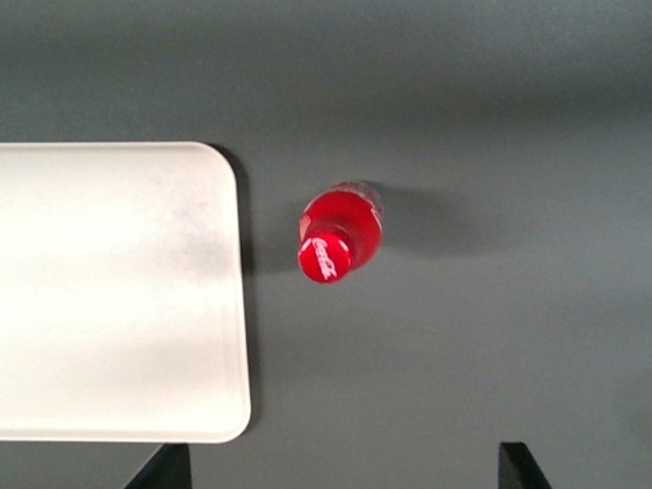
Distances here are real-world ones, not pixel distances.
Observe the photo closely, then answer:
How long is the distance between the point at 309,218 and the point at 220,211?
167mm

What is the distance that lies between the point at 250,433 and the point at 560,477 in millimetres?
291

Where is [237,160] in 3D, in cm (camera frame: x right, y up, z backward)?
(-7.1, 6.7, -43.6)

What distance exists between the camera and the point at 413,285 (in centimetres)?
44.0

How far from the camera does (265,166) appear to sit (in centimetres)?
43.5

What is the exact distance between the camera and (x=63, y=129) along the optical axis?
17.57 inches

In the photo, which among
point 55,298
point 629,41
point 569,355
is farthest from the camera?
point 55,298

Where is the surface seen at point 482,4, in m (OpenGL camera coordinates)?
(0.119, 0.182, -0.397)

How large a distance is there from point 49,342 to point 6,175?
0.147 m

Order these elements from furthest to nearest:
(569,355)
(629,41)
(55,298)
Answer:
1. (55,298)
2. (569,355)
3. (629,41)

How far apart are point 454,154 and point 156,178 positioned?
0.798 ft

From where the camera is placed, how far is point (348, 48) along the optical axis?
0.413 m

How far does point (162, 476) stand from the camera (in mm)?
123

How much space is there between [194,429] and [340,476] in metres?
0.141

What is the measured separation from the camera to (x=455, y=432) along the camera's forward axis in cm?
46.0

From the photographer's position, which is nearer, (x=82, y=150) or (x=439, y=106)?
(x=439, y=106)

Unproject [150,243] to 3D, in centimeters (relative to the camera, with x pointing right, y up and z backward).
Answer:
(-14.7, 0.0, -45.6)

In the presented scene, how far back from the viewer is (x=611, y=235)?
1.362ft

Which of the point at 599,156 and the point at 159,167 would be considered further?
the point at 159,167

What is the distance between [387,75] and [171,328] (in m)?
0.280

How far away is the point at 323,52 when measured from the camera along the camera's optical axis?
41.5cm

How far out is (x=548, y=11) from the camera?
15.45 inches

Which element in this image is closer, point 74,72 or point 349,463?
point 74,72
